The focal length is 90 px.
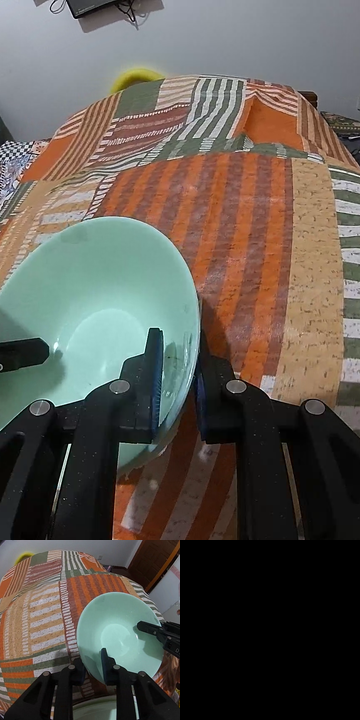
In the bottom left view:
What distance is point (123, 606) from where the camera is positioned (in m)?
0.14

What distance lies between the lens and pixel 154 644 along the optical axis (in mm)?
124

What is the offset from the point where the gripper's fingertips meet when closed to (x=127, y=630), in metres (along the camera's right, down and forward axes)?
(0.064, -0.033, 0.023)

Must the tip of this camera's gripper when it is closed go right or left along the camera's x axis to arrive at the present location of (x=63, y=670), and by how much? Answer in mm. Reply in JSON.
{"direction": "left", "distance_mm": 33}

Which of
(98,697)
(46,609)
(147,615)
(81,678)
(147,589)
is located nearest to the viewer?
(81,678)

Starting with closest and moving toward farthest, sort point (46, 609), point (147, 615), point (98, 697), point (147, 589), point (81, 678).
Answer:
point (81, 678), point (98, 697), point (147, 615), point (46, 609), point (147, 589)

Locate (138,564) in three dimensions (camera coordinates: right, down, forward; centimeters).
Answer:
(106.3, -146.6, 124.9)

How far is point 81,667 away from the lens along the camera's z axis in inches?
3.13

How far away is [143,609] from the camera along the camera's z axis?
12.8 centimetres

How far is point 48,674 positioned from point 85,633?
0.07m

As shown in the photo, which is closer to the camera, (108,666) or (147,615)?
(108,666)

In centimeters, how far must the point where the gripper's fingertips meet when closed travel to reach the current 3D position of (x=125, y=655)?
5.8

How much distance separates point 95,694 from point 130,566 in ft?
7.68

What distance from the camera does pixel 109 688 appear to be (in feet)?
0.38

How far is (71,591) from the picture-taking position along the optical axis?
0.18m

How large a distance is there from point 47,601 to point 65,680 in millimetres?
166

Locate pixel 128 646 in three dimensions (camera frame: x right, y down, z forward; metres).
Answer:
(0.071, 0.031, 0.145)

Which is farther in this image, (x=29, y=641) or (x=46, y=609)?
(x=46, y=609)

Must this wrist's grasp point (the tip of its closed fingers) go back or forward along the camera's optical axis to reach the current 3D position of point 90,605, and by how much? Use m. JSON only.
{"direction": "back", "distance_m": 0.018}

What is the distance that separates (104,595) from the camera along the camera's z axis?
12.0 centimetres

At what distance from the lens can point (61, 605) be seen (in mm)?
163

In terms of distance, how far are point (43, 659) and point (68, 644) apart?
53 mm

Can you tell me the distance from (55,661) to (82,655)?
2.50 inches

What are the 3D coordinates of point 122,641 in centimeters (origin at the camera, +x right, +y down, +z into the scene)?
(6.0, 2.1, 14.7)

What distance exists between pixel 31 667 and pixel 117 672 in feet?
0.48

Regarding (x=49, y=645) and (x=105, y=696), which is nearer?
(x=105, y=696)

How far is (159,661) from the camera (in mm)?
106
